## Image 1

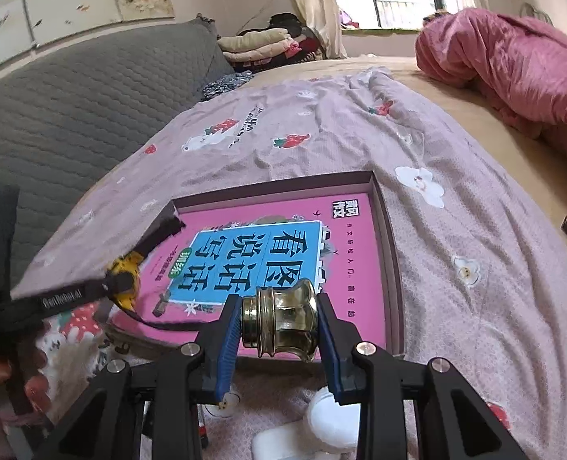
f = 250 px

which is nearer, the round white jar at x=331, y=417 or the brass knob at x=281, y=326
The brass knob sits closer.

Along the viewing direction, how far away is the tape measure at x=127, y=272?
Roughly 20.8 cm.

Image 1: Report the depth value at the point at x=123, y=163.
Roughly 66.9 cm.

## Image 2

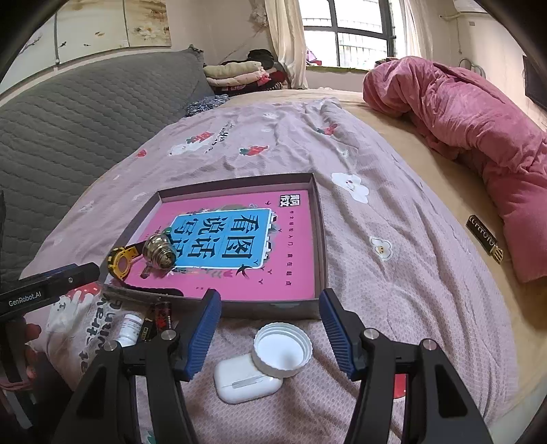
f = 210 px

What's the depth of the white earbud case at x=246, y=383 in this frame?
Depth: 14.4 cm.

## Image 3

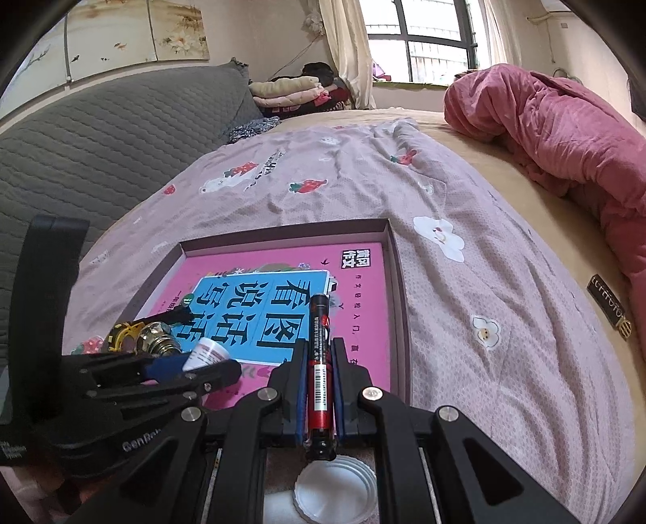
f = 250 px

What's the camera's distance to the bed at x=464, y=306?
Close to 19.5 cm.

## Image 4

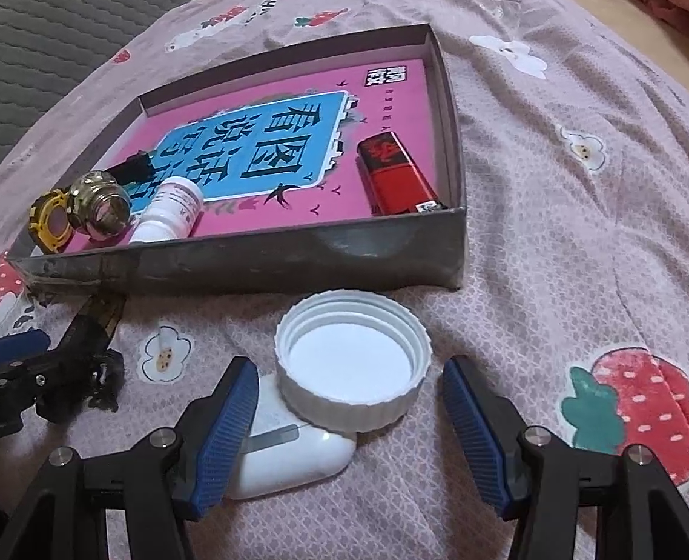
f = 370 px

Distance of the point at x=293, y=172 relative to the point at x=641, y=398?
I'd say 19.6 cm.

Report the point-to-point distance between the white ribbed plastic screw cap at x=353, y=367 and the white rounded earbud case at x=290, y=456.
That's roughly 3.5 cm.

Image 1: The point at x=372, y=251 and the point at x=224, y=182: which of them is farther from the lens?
The point at x=224, y=182 sits farther back.

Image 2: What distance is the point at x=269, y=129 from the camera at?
Maybe 58.6 cm.

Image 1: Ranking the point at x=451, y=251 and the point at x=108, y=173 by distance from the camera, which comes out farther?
The point at x=108, y=173, by depth.

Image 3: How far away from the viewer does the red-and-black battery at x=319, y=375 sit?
Roughly 9.9 cm.

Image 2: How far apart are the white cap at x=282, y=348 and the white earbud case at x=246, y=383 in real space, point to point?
Looks like 4.3 cm.

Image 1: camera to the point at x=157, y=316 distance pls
Estimated at 23.5 cm.

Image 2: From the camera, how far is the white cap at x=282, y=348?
Looks like 15.5 cm.

